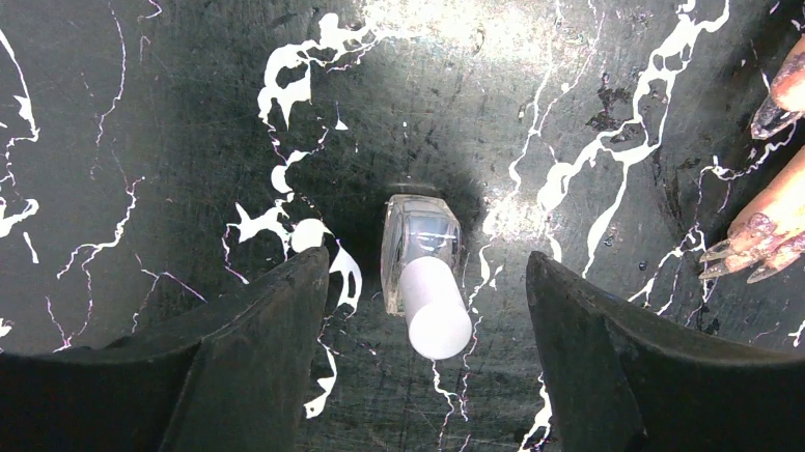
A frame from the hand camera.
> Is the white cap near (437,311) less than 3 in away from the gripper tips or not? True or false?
true
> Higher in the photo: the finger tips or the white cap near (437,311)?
the finger tips
